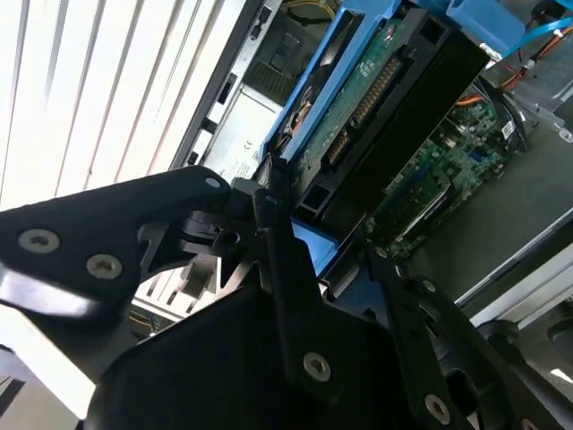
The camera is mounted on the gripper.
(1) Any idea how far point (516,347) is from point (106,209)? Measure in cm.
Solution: 77.1 cm.
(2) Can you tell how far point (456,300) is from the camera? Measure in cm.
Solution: 39.2 cm.
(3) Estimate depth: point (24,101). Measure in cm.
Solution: 48.0 cm.
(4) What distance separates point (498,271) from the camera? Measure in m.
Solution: 0.363 m.
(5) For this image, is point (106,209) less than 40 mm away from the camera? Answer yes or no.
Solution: No.
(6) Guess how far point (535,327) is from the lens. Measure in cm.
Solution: 64.0 cm.
